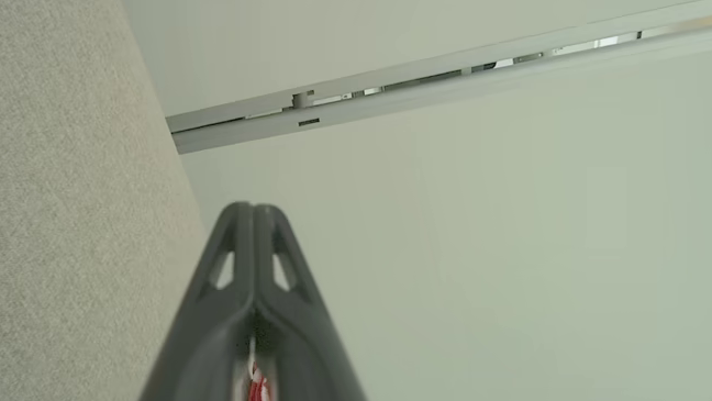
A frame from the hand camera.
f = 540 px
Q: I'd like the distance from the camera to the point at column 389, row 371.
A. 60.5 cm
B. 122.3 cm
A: B
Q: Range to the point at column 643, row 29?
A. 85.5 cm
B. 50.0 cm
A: A
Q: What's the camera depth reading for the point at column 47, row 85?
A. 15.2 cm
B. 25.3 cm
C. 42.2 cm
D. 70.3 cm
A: B
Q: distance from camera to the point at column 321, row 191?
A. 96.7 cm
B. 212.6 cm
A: A
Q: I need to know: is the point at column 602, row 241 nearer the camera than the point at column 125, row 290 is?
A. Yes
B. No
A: B
